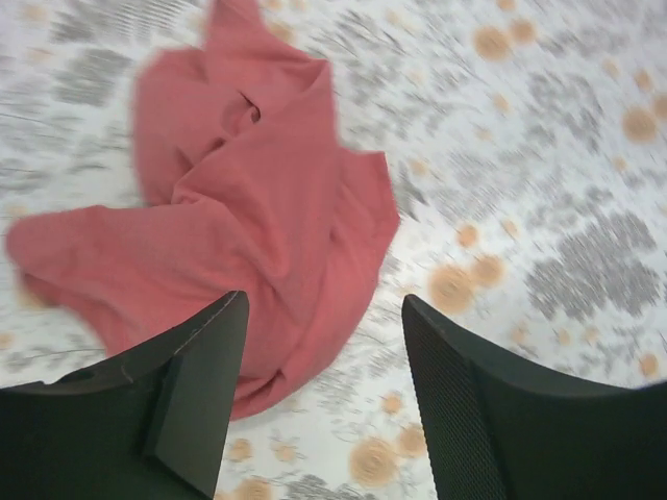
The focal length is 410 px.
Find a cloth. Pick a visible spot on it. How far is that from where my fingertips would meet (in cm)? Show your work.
Where the fingertips would meet: pixel (321, 303), depth ~ 14.9 cm
Cloth: pixel (265, 208), depth ~ 32.4 cm
Forward = object depth - fingertip depth = 32.4 - 14.9 = 17.5 cm
Right of the fingertips ~ -4.6 cm
Down from the fingertips ~ -5.4 cm
Distance = sqrt(forward**2 + right**2 + down**2) = sqrt(17.5**2 + (-4.6)**2 + (-5.4)**2) = 18.9 cm
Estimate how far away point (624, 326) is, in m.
0.401
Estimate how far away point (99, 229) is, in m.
0.318
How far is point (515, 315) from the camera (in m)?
0.391
